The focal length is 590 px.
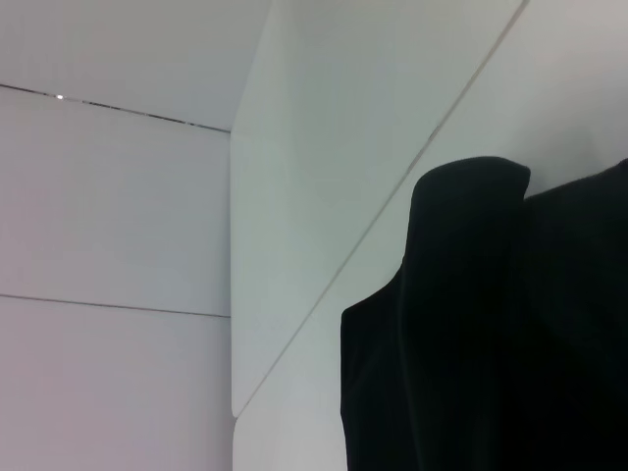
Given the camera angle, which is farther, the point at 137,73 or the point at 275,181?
the point at 137,73

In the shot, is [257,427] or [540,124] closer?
[540,124]

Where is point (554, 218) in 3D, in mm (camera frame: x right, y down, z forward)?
(91, -7, 232)

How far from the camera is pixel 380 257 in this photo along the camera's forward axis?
467 millimetres

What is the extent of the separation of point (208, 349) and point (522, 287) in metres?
0.770

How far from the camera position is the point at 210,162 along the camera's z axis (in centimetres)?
113.3

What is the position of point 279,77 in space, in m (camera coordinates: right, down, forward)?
(-0.060, -0.235, 0.872)

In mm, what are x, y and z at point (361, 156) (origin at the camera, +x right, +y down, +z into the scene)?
(37, -73, 533)

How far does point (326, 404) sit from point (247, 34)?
0.695 meters

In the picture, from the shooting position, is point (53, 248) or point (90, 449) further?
point (53, 248)

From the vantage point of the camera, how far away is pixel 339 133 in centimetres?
59.8

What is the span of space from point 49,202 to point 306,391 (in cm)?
61.4

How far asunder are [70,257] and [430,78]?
2.334 feet

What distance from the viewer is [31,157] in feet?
3.289

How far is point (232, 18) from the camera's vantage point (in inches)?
38.43

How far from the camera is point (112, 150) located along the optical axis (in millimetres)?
1065

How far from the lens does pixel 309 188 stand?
0.665 meters

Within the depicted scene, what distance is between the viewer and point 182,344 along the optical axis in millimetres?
937

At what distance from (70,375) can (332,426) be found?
50.4 cm

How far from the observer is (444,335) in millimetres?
241

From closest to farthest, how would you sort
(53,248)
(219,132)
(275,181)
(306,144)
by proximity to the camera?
(306,144) → (275,181) → (53,248) → (219,132)

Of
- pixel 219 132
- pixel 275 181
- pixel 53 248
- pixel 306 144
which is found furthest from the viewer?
pixel 219 132

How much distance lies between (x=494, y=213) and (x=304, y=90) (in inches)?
20.66
